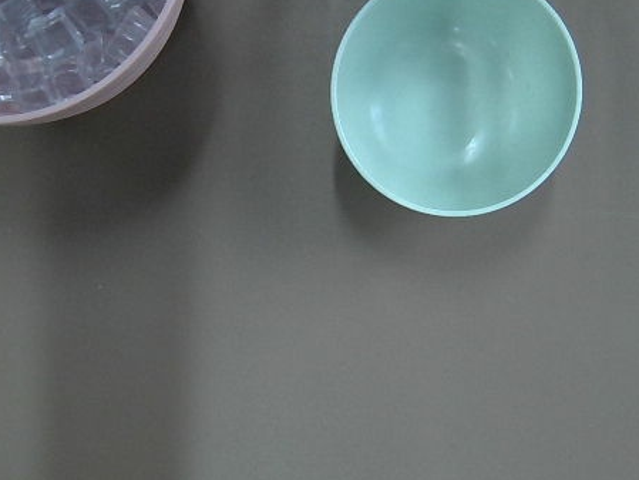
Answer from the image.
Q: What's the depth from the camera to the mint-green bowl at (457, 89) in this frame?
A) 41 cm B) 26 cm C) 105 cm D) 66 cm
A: A
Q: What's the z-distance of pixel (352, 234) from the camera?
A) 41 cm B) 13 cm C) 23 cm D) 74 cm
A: A
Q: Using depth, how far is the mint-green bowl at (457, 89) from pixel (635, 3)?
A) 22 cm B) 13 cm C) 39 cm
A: B
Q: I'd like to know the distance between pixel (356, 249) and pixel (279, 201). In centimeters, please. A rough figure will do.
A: 6 cm.
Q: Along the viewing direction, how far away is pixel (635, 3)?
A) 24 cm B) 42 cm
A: B
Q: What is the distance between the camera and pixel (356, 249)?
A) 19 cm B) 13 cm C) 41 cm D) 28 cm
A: C
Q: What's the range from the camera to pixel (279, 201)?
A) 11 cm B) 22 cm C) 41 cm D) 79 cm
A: C
